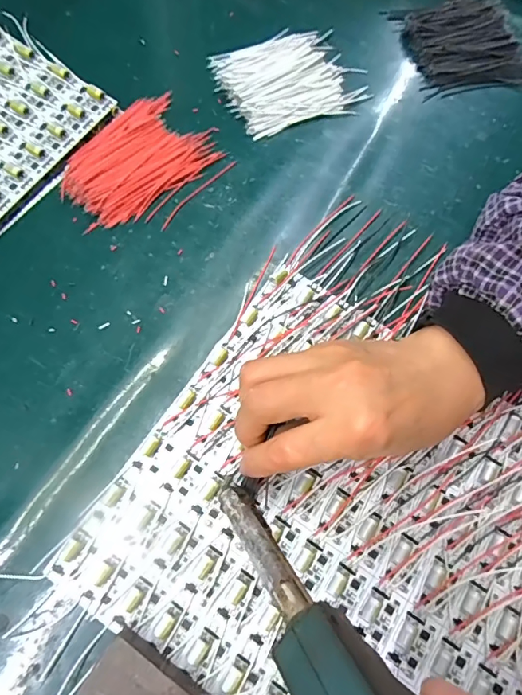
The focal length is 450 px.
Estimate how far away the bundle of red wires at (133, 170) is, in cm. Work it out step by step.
Edge pixels: (89, 231), (211, 130)
Actual size ~ 12.2 cm
Size in pixels = sqrt((211 - 89)**2 + (231 - 130)**2) = 158 px
Distance = focal length * actual size / size in pixels = 450 * 12.2 / 158 = 34.7 cm
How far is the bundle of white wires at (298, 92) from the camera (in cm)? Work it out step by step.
Edge pixels: (230, 108), (364, 70)
Actual size ~ 11.7 cm
Size in pixels = sqrt((364 - 230)**2 + (108 - 70)**2) = 139 px
Distance = focal length * actual size / size in pixels = 450 * 11.7 / 139 = 37.9 cm
